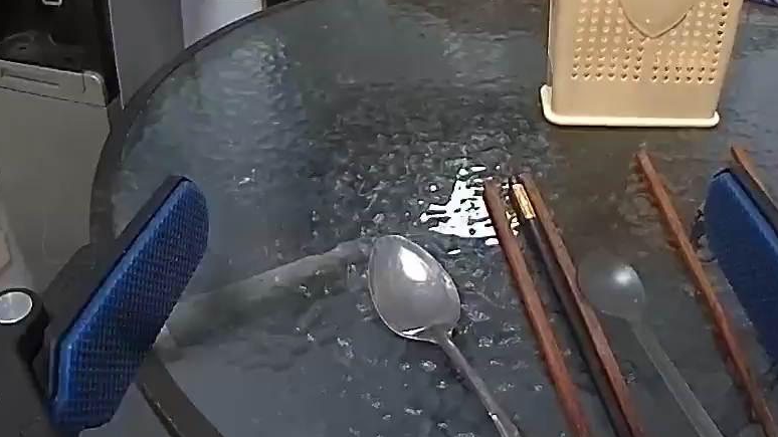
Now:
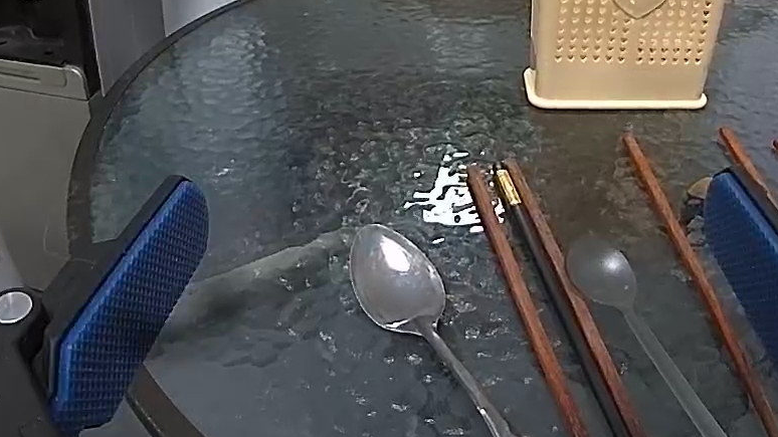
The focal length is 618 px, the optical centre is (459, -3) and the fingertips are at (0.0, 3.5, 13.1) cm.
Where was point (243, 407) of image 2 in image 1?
[261, 410]
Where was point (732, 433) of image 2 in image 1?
out of view
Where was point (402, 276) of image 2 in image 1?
[419, 285]
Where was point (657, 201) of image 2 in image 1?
[668, 217]
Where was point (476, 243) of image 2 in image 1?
[491, 255]
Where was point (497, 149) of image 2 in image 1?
[512, 164]
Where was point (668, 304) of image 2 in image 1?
[677, 318]
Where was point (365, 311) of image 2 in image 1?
[381, 319]
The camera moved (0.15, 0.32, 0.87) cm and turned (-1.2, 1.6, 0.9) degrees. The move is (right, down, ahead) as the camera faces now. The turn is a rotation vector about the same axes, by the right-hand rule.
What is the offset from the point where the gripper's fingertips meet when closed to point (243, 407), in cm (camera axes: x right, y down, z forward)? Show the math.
Same point in image 1: (261, 410)
Lens distortion: too large to triangulate
Estimated depth ≈ 18.5 cm
Right of the camera ≈ -8.1 cm
Down from the camera ≈ 15.5 cm
Offset = (right, down, depth) − fingertips = (-8.1, 15.5, 18.5) − (0.0, 3.5, 13.1) = (-8.1, 12.0, 5.4) cm
If I closed now, would that point be between the fingertips? no
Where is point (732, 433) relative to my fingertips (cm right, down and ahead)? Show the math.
Same point in image 1: out of view, so can't triangulate
Estimated depth ≈ 17.3 cm
Right of the camera ≈ 10.3 cm
Down from the camera ≈ 16.5 cm
Offset = (right, down, depth) − fingertips = (10.3, 16.5, 17.3) − (0.0, 3.5, 13.1) = (10.3, 13.0, 4.2) cm
If I closed now, would that point be between the fingertips? no
